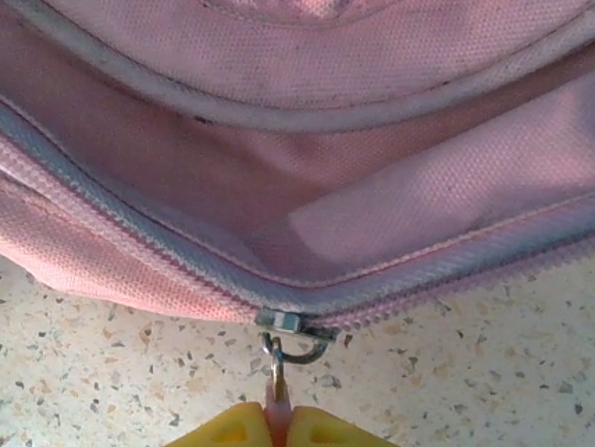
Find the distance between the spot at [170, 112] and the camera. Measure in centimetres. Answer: Approximately 11.1cm
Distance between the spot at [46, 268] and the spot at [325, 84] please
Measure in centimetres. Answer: Approximately 6.3cm
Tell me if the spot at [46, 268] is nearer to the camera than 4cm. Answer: Nope
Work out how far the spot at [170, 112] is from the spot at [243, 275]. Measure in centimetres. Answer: Approximately 4.1cm
